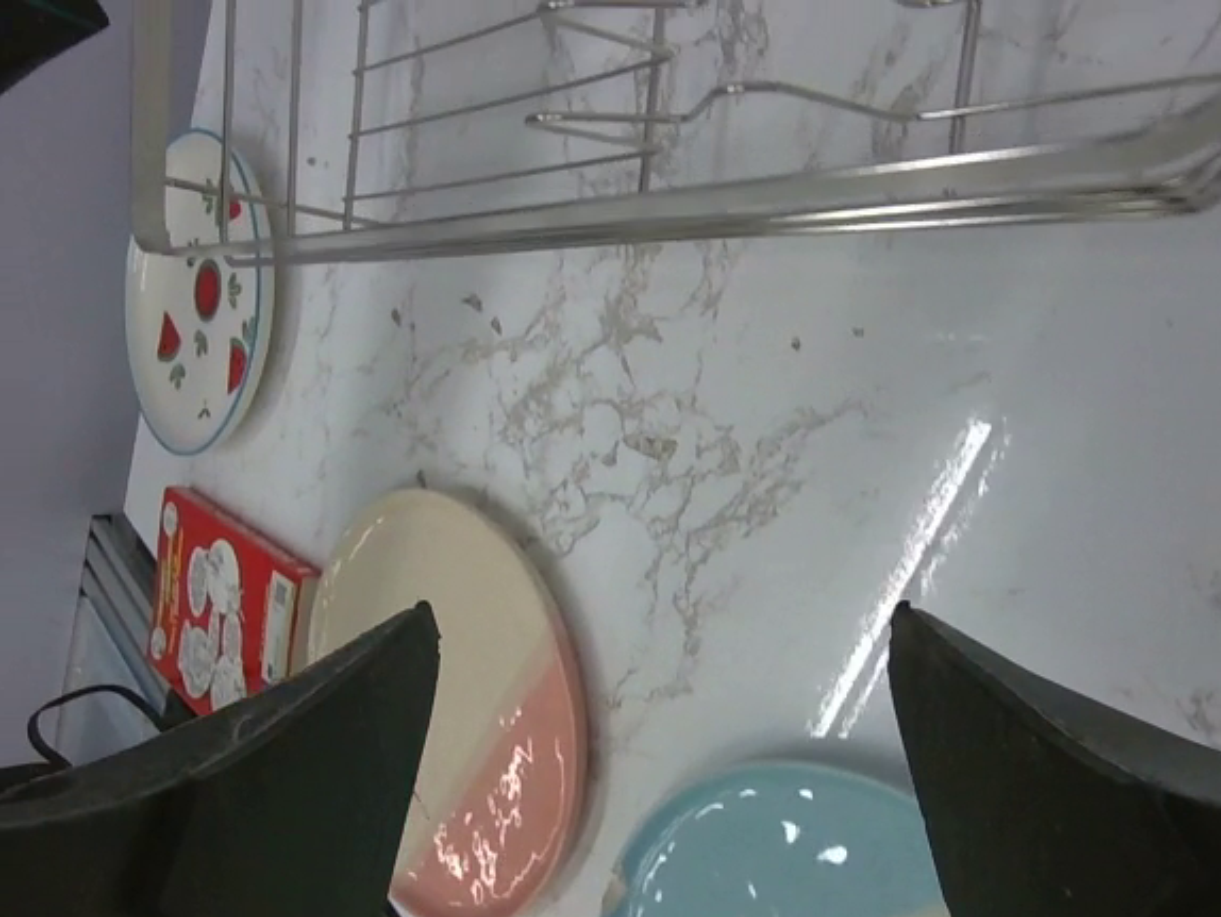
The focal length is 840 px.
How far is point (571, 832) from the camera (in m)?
0.34
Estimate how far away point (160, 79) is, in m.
0.56
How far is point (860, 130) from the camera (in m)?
0.26
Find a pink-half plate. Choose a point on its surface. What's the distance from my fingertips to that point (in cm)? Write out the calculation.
Where the fingertips would meet: pixel (661, 629), depth ≈ 14.9 cm
Pink-half plate: pixel (496, 724), depth ≈ 37.2 cm
Ahead = object depth - fingertip depth = 37.2 - 14.9 = 22.3 cm
Right of the fingertips ≈ -7.7 cm
Down from the fingertips ≈ 7.4 cm
Total distance = √(ahead² + right² + down²) = √(22.3² + (-7.7)² + 7.4²) = 24.7 cm
